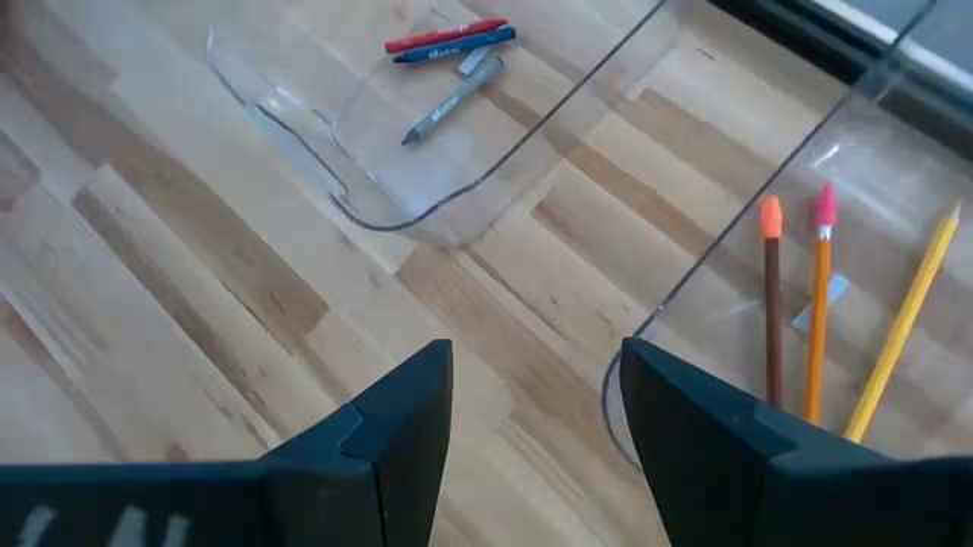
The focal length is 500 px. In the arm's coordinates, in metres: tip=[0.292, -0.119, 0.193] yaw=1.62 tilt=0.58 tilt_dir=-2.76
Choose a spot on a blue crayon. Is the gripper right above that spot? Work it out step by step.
Blue crayon: pixel (441, 50)
Spot straight below the gripper: (583, 365)
Offset right in the image ≈ -0.091 m
Offset up in the image ≈ 0.219 m
Image right, in the arm's axes = (cos(yaw), sin(yaw)) = (cos(1.62), sin(1.62)) = (-0.049, 0.999)
Image up, in the arm's axes = (-sin(yaw), cos(yaw)) = (-0.999, -0.049)
Move = offset right * image right + offset up * image up = -0.091 * (-0.049, 0.999) + 0.219 * (-0.999, -0.049) = (-0.214, -0.102) m
New position = tip + move = (0.292, -0.119) + (-0.214, -0.102) = (0.078, -0.221) m
Distance to move = sqrt((-0.214)^2 + (-0.102)^2) = 0.237 m
Lined up (within 0.02 m)? 0.237 >= 0.02, so no
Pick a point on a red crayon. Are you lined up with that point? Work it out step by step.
Red crayon: pixel (484, 25)
Spot straight below the gripper: (583, 365)
Offset right in the image ≈ -0.060 m
Offset up in the image ≈ 0.233 m
Image right, in the arm's axes = (cos(yaw), sin(yaw)) = (cos(1.62), sin(1.62)) = (-0.049, 0.999)
Image up, in the arm's axes = (-sin(yaw), cos(yaw)) = (-0.999, -0.049)
Move = offset right * image right + offset up * image up = -0.060 * (-0.049, 0.999) + 0.233 * (-0.999, -0.049) = (-0.230, -0.071) m
New position = tip + move = (0.292, -0.119) + (-0.230, -0.071) = (0.062, -0.190) m
Distance to move = sqrt((-0.230)^2 + (-0.071)^2) = 0.241 m
Lined up (within 0.02 m)? 0.241 >= 0.02, so no
